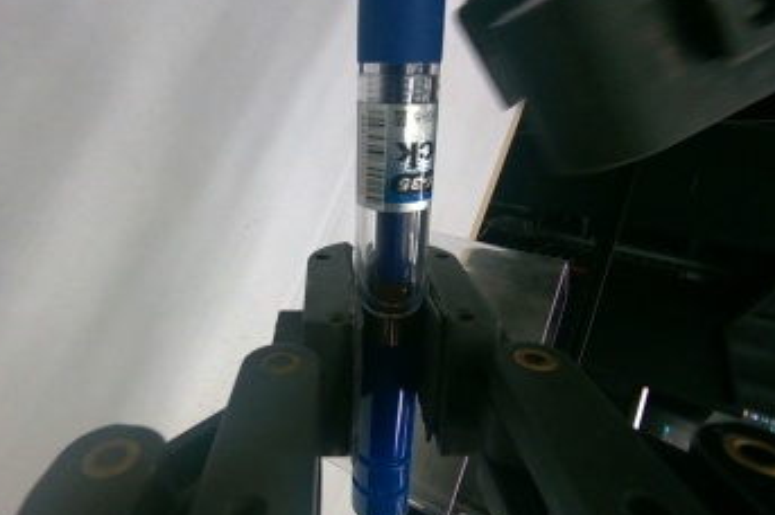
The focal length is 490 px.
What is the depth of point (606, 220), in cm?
100.8
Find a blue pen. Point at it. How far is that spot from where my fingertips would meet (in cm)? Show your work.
Where the fingertips would meet: at (371, 294), depth ~ 11.2 cm
Blue pen: at (398, 10), depth ~ 7.5 cm
Ahead = object depth - fingertip depth = 7.5 - 11.2 = -3.7 cm
Right of the fingertips ~ 0.1 cm
Down from the fingertips ~ -4.6 cm
Distance = sqrt(ahead**2 + right**2 + down**2) = sqrt((-3.7)**2 + 0.1**2 + (-4.6)**2) = 5.9 cm
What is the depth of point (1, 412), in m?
0.12
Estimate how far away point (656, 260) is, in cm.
142.3
